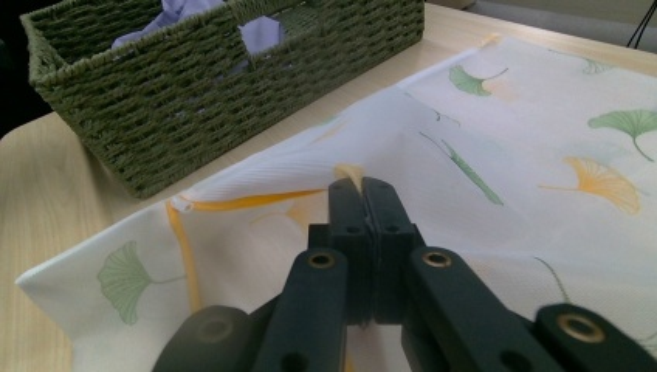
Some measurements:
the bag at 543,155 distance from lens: 0.26 meters
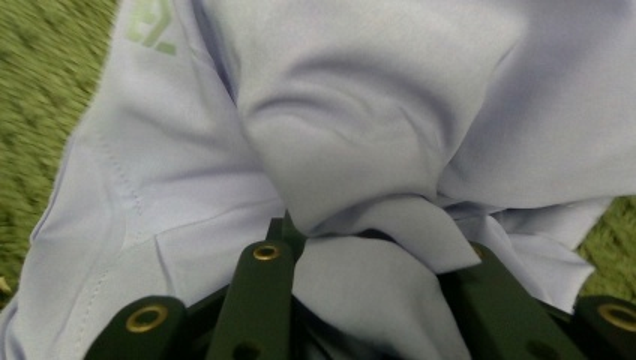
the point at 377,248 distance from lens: 0.07 meters
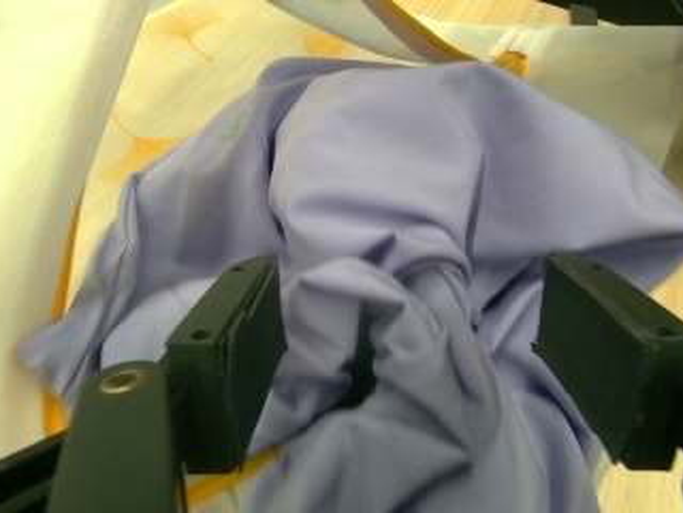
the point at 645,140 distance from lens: 0.24 meters
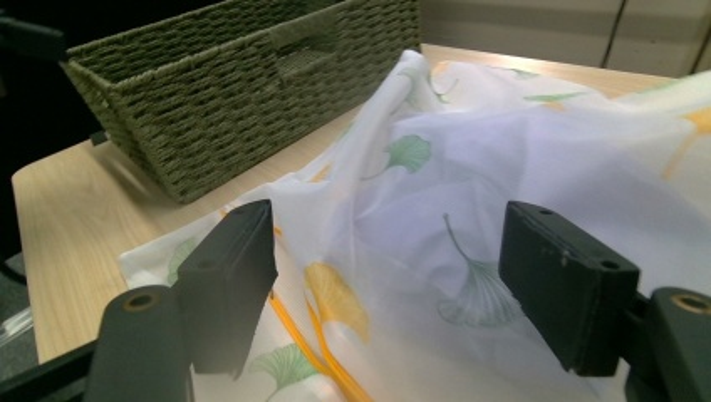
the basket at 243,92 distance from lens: 0.35 meters
